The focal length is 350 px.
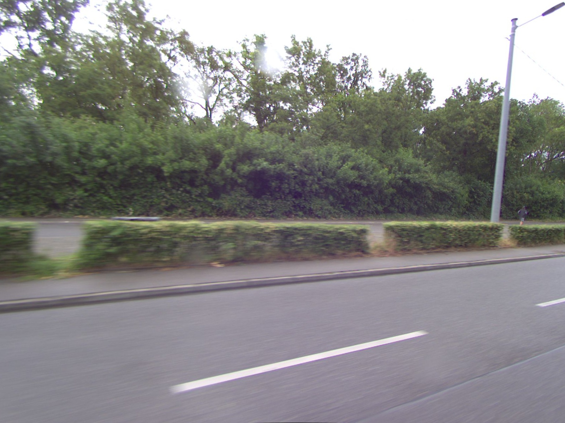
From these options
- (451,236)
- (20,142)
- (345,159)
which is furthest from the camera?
(345,159)

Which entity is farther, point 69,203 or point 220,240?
point 69,203

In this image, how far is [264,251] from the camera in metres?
8.65

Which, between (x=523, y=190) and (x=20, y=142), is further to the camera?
(x=523, y=190)

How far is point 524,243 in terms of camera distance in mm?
14598

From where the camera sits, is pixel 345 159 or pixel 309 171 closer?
pixel 309 171

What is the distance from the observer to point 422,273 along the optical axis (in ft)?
27.1

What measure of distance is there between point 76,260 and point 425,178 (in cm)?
3429

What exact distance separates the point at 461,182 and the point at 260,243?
41.8 metres

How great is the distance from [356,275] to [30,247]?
645cm

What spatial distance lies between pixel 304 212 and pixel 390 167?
35.7 ft

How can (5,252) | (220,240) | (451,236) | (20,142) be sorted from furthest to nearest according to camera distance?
(20,142)
(451,236)
(220,240)
(5,252)

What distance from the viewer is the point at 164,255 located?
7570 mm

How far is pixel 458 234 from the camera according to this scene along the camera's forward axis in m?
12.4

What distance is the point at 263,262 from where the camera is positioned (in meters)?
8.21

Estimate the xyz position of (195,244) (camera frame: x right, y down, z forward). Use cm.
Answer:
(-192, 71, 780)

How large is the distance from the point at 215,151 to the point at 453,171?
28.1 meters

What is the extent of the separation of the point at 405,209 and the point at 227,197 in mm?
22212

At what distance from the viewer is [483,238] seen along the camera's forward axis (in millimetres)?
13352

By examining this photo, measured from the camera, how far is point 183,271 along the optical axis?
7520mm

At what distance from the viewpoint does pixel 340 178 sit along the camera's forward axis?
96.5 ft

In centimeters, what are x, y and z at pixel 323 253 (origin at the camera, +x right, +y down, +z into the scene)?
(112, 111, 931)

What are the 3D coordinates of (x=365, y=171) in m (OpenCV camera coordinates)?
(7.61, -3.47, 31.50)
